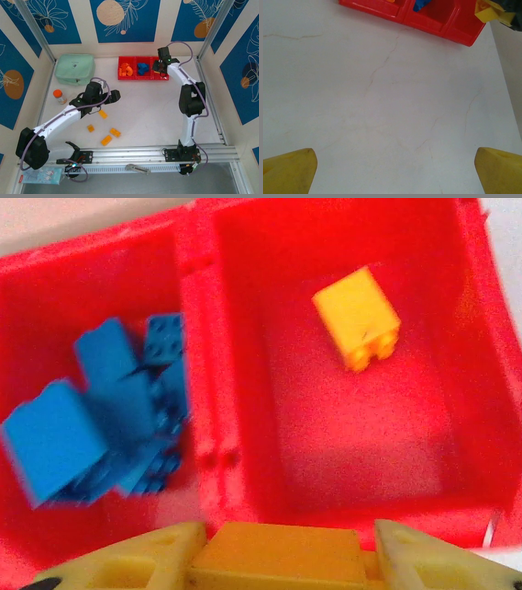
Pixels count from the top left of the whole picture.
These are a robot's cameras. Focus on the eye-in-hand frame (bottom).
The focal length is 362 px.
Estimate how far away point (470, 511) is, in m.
0.155
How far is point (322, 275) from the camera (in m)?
0.227
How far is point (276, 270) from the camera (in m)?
0.216
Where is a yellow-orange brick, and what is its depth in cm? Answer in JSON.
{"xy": [275, 557], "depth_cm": 7.3}
